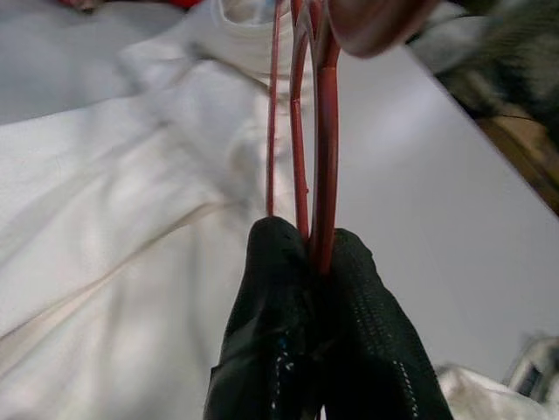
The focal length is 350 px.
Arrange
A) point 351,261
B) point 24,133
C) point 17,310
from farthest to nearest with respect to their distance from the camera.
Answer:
point 24,133 > point 17,310 > point 351,261

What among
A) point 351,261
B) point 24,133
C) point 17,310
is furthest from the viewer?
point 24,133

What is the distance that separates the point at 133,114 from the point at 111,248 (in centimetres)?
9.2

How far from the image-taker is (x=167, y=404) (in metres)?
0.180

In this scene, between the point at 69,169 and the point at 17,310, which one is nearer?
the point at 17,310

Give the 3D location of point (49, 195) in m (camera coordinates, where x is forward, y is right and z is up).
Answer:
(0.188, -0.120, 0.007)

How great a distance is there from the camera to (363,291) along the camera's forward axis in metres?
0.065

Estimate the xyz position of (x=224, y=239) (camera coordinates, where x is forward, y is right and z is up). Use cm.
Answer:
(22.7, -3.3, -1.9)

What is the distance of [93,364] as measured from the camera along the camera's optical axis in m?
0.164

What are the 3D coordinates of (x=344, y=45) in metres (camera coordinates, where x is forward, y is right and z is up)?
(0.063, 0.012, 0.029)

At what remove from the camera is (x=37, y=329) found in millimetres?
160

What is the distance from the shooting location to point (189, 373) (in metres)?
0.191

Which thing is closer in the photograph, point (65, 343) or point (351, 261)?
point (351, 261)

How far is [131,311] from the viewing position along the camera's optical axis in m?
0.181

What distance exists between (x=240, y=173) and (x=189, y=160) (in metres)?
0.036

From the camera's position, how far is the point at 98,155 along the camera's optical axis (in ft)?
0.684

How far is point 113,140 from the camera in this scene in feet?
0.710

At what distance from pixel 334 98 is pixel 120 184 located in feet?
0.573

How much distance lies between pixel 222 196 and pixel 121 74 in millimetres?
115

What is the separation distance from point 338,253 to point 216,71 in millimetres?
240

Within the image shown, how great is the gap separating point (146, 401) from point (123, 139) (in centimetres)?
14.8

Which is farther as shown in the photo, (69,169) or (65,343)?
(69,169)

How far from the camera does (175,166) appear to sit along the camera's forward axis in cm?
23.1
